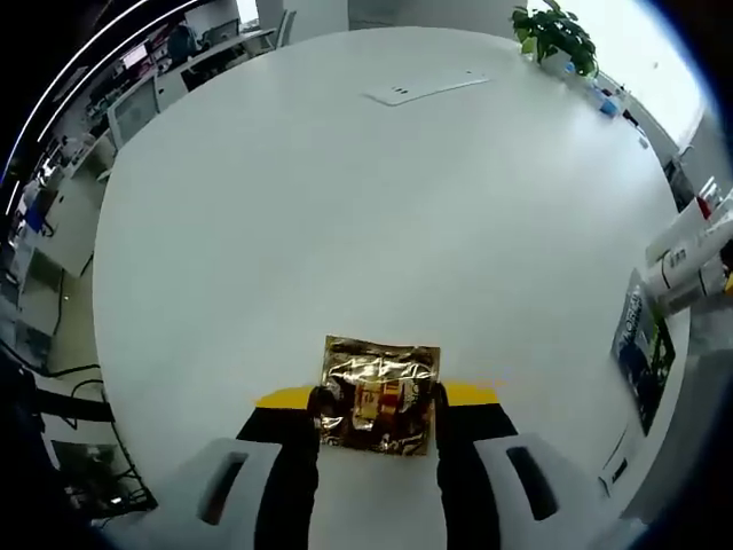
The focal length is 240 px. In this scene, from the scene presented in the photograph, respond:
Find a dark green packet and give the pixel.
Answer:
[641, 344]

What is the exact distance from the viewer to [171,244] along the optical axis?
17.4cm

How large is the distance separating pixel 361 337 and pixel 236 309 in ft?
0.29

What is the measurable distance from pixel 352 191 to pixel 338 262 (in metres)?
0.06

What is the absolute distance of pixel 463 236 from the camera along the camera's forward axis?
0.17m

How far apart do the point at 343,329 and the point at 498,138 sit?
26.3 centimetres

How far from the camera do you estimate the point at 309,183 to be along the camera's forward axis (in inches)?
7.47

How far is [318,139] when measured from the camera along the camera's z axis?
21.6 centimetres

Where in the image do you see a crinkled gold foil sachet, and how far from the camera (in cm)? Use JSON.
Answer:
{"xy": [379, 393], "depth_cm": 12.3}

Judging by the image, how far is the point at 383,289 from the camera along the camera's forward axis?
152mm

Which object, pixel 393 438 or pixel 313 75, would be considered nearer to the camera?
pixel 393 438

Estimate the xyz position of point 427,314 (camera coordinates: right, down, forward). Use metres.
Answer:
(0.035, 0.024, 0.145)

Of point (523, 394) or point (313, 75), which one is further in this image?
point (313, 75)

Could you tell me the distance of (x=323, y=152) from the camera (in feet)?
0.68

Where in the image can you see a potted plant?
(557, 34)

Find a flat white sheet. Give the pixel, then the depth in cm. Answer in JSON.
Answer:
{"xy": [424, 86], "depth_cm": 27.1}

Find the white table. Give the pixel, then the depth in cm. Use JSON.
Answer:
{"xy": [344, 206], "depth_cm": 17.8}

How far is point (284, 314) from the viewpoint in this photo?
0.15 metres

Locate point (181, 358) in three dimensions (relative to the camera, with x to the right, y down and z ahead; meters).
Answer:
(-0.144, 0.063, 0.134)

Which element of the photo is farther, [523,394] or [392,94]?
[392,94]

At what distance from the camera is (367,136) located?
0.21 m

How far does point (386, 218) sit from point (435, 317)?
0.08 metres
